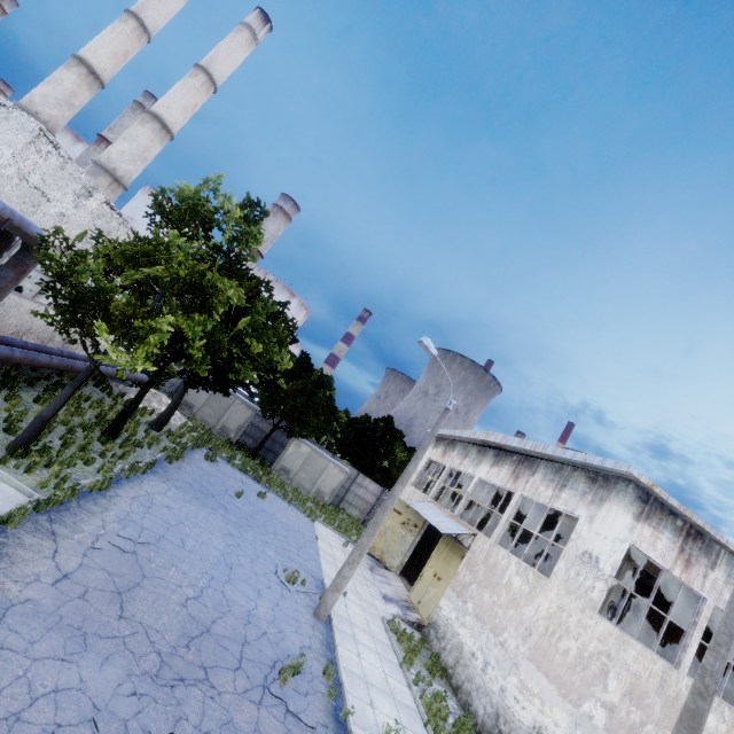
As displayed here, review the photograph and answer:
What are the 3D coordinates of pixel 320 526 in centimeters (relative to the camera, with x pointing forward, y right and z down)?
(2356, -298, 1027)

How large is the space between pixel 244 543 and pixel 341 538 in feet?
37.5

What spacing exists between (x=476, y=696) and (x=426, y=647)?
3499mm

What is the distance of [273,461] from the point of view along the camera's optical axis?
107ft

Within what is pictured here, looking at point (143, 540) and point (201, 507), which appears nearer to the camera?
point (143, 540)

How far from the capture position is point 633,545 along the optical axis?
12.7 m

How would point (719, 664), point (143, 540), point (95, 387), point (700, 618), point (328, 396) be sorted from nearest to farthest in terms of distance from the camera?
point (719, 664)
point (143, 540)
point (700, 618)
point (95, 387)
point (328, 396)

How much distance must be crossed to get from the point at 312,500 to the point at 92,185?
23.4 meters

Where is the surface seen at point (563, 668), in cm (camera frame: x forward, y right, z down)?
(1175, 630, 964)

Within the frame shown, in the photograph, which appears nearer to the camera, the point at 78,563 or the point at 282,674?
the point at 78,563

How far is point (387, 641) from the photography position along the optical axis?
14.2 metres

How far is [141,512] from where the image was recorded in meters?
11.5

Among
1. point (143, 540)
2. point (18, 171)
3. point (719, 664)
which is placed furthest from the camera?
point (18, 171)

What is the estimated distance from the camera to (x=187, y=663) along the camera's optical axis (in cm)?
735

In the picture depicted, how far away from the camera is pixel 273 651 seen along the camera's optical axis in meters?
9.35

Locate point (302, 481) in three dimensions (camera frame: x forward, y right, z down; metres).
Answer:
(29.28, -5.17, 9.10)

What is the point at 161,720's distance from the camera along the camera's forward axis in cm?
593

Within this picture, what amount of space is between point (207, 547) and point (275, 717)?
5777mm

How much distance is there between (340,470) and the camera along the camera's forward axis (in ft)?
98.2

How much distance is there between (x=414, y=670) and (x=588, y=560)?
743 cm

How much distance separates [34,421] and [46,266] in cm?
426

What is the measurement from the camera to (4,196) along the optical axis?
11758 mm
